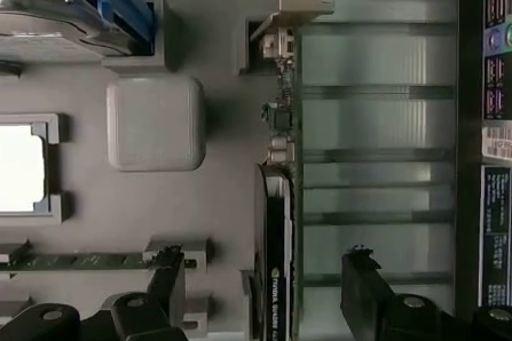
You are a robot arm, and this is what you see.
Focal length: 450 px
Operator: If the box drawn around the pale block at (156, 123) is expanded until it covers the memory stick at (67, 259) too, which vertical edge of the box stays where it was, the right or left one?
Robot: right
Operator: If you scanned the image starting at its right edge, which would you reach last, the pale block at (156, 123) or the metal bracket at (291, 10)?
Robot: the pale block
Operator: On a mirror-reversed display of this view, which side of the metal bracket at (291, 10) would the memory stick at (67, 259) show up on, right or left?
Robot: right
